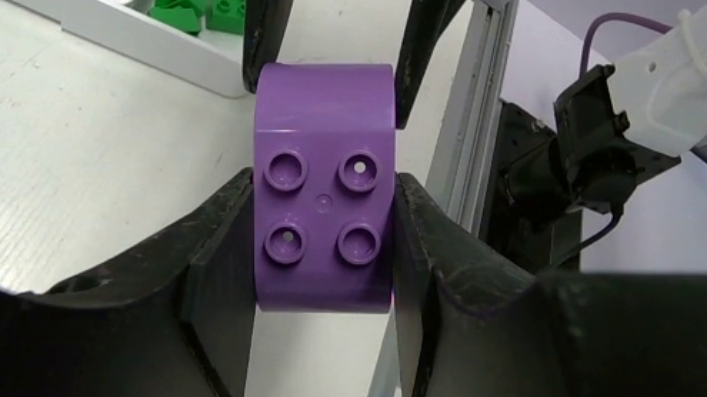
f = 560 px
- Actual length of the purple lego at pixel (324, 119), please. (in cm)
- 5.7 centimeters.
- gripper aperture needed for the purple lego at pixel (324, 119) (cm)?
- 3.1 centimeters.
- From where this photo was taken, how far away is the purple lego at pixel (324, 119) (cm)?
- 12.8 centimeters.
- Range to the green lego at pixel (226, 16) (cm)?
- 41.9 centimeters.
